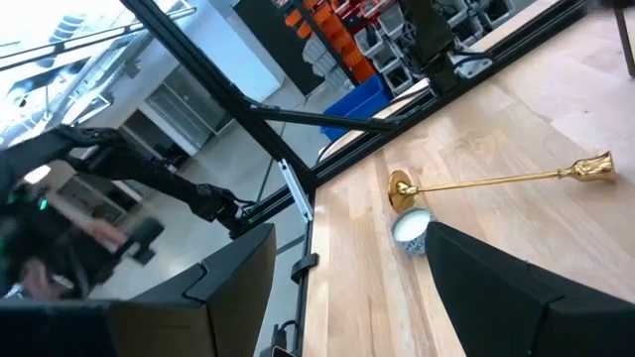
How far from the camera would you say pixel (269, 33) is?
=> 168.9 in.
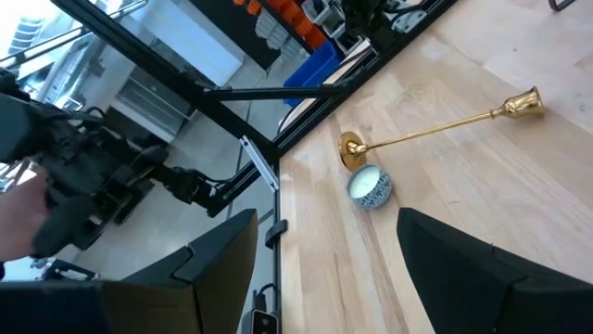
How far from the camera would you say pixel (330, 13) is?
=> 80.0 in.
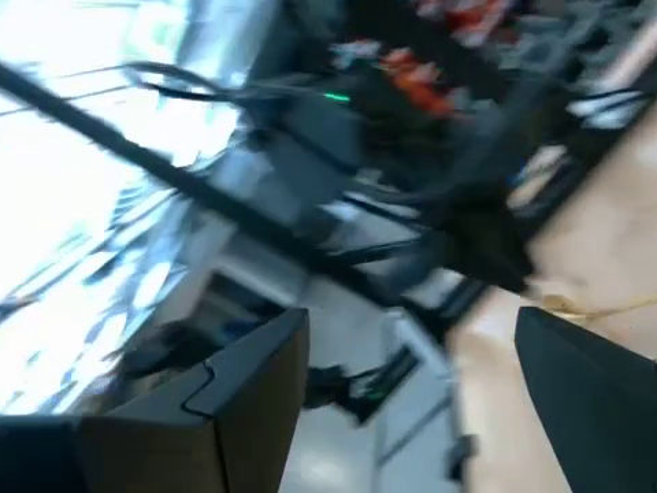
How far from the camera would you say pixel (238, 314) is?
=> 231.9 in.
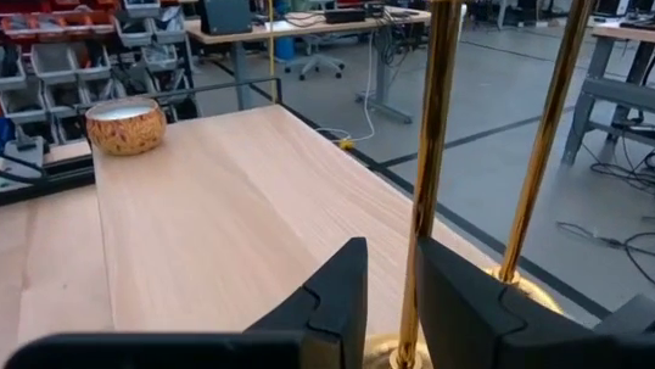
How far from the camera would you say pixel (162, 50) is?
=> 81.6 in.
